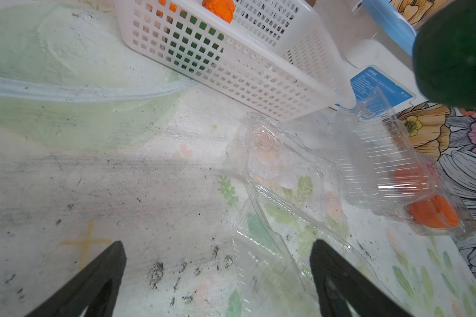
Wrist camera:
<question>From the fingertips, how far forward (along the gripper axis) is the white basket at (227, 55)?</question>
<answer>Approx. 17.3 cm.</answer>
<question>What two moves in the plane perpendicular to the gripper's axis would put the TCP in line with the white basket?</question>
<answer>Right by 0.8 cm / up by 7.4 cm.</answer>
